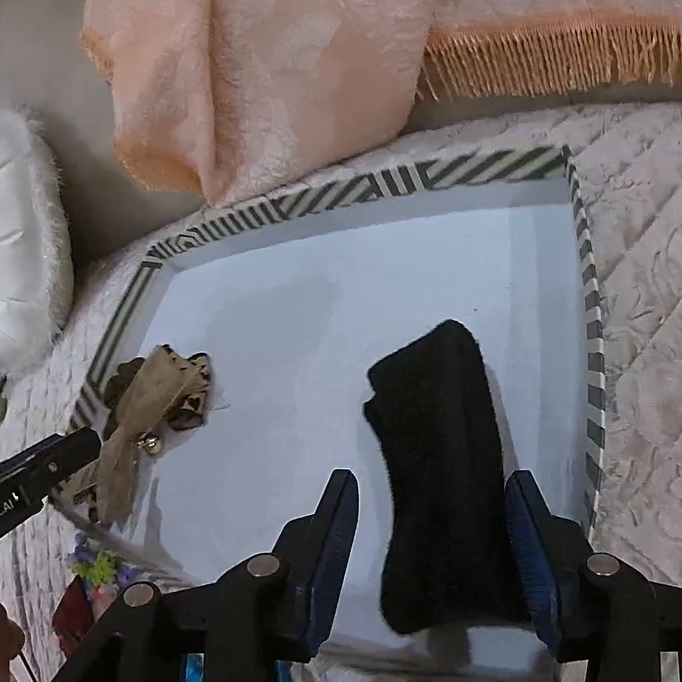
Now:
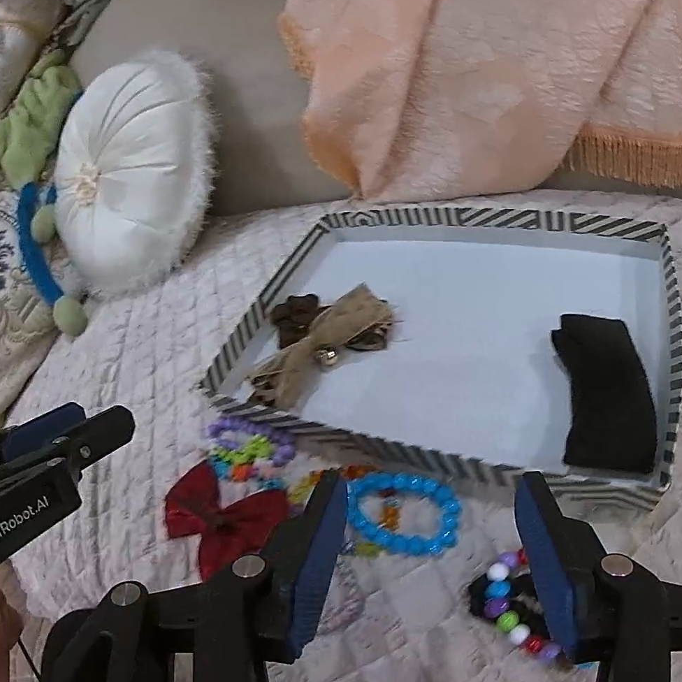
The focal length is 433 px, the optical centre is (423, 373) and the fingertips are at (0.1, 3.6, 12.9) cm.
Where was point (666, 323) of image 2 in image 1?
[582, 318]
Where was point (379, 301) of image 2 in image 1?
[185, 362]
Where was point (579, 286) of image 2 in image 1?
[451, 271]
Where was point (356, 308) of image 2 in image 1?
[156, 382]
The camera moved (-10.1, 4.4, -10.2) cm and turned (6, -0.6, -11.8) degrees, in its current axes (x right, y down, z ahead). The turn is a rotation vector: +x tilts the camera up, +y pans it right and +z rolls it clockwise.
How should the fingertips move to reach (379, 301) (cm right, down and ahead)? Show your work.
In image 1: (185, 362)
Lens distortion: too large to triangulate
Depth ≈ 32.1 cm
Right of the camera ≈ -3.4 cm
Down from the camera ≈ -5.4 cm
From the fingertips = (right, down, depth) - fingertips = (-3.4, -5.4, 32.1) - (0.1, 3.6, 12.9) = (-3.5, -9.0, 19.2) cm
Between the fingers? no
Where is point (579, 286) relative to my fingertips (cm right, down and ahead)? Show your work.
In image 1: (451, 271)
Lens distortion: too large to triangulate
Depth ≈ 32.0 cm
Right of the camera ≈ 12.2 cm
Down from the camera ≈ -6.8 cm
From the fingertips = (right, down, depth) - fingertips = (12.2, -6.8, 32.0) - (0.1, 3.6, 12.9) = (12.1, -10.4, 19.1) cm
Between the fingers? no
